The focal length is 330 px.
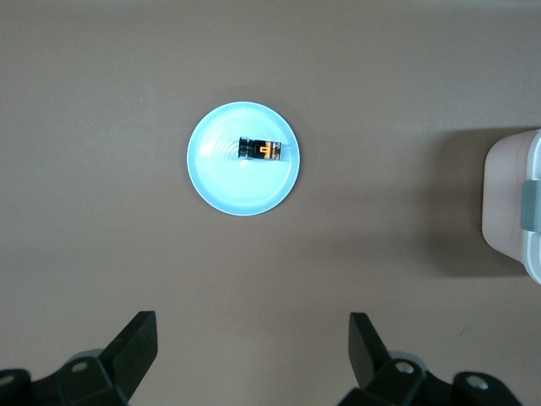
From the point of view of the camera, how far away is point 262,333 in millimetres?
593

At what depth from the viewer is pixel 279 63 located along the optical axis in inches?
21.13

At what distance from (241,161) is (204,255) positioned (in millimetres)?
178

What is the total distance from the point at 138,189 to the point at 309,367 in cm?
44.4

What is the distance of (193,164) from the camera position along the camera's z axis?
1.788 feet

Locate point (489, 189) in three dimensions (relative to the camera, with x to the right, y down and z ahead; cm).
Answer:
(35.1, -2.9, 52.7)

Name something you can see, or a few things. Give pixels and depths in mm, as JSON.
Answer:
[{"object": "plate", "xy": [212, 179], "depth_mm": 554}, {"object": "switch", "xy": [266, 151], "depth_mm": 515}]

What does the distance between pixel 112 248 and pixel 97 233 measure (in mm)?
36

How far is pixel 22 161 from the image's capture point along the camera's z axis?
55.9 centimetres

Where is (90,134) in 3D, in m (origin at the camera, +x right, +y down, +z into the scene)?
(-0.310, -0.123, 0.552)

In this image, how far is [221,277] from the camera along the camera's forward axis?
581 millimetres

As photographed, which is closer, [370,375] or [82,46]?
[370,375]

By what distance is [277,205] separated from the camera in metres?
0.56

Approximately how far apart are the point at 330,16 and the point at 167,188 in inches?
15.38

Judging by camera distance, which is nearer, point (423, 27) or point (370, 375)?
point (370, 375)

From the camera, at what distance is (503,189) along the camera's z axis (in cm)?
48.7

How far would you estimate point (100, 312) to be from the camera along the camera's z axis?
590 mm

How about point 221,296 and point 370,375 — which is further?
point 221,296
